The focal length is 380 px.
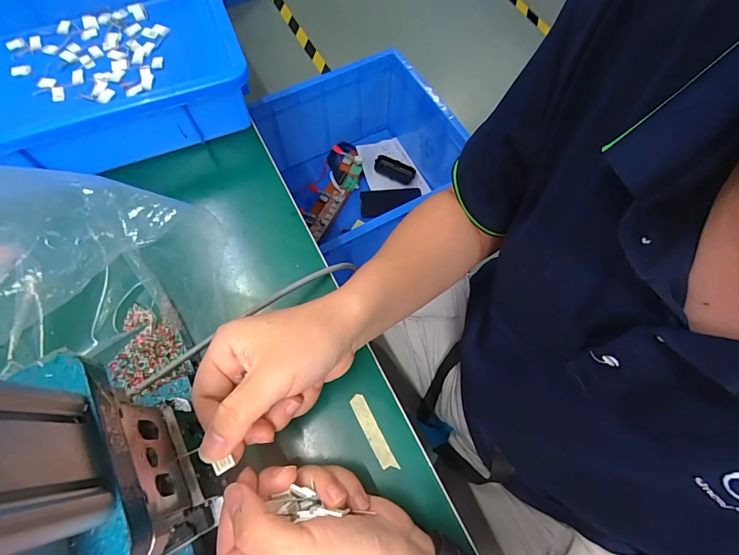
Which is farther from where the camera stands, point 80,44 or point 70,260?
point 80,44

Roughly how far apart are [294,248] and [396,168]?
0.724 meters

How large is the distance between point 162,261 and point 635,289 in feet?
1.231

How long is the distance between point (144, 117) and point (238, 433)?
0.310 metres

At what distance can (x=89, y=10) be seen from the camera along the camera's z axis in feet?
1.606

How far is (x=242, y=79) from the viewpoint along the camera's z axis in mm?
360

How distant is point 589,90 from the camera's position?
0.753ft

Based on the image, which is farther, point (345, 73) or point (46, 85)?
point (345, 73)

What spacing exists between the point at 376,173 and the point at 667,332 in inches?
35.23

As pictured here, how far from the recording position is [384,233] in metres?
0.746

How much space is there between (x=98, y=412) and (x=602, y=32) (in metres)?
0.316

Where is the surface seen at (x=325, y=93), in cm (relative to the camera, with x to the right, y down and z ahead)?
(-10.5, -43.6, 90.6)

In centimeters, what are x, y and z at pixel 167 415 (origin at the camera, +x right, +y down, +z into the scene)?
(-12.8, 8.7, 24.1)

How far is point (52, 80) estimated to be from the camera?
44.4 cm

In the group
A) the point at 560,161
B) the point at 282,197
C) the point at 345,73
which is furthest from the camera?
the point at 345,73

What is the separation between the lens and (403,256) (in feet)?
1.085

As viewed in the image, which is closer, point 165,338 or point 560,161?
point 560,161

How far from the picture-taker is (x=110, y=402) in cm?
16.1

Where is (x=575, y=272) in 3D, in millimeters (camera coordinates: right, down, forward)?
(136, -3, 252)

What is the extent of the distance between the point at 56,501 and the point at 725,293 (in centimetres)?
28.2

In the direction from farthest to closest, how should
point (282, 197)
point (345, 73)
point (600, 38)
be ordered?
point (345, 73), point (282, 197), point (600, 38)

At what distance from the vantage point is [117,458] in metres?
0.151

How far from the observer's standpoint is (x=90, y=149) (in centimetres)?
37.8
